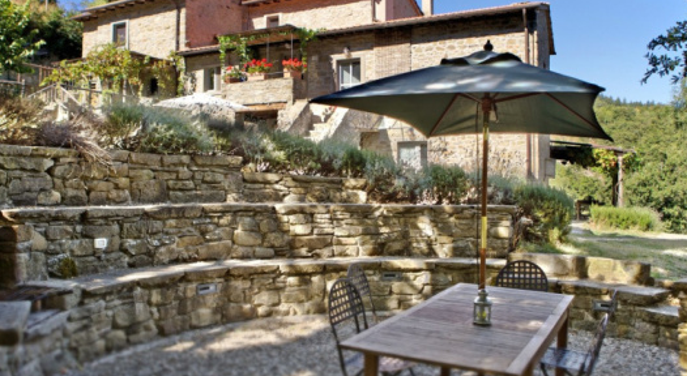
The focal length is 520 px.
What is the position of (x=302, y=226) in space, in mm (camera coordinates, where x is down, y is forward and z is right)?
(461, 6229, -496)

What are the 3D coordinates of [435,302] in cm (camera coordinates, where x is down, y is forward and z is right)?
(82, 375, 66)

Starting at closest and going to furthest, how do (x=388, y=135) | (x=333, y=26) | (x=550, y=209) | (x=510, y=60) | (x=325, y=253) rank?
1. (x=510, y=60)
2. (x=325, y=253)
3. (x=550, y=209)
4. (x=388, y=135)
5. (x=333, y=26)

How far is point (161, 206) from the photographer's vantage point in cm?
529

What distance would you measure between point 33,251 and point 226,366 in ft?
6.15

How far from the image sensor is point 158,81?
18630 mm

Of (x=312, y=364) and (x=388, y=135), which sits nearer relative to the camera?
(x=312, y=364)

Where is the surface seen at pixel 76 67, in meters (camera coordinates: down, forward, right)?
(-4.08, 17.16, -9.03)

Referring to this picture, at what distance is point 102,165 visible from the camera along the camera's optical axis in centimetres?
566

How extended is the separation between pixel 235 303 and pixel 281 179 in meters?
2.44

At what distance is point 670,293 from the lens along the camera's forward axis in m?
5.55

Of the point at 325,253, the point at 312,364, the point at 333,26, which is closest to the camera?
the point at 312,364

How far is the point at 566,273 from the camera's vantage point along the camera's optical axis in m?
6.04

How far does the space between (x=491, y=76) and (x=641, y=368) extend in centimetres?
300

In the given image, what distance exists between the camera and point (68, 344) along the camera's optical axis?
3.71 m

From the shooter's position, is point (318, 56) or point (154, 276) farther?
point (318, 56)

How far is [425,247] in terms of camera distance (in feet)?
21.8

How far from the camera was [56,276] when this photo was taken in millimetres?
4429

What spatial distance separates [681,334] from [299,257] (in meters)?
3.77

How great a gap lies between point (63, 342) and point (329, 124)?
9637 millimetres

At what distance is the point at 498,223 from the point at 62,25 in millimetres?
25379

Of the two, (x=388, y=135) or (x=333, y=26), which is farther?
(x=333, y=26)

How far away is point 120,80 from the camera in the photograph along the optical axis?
18.1 meters
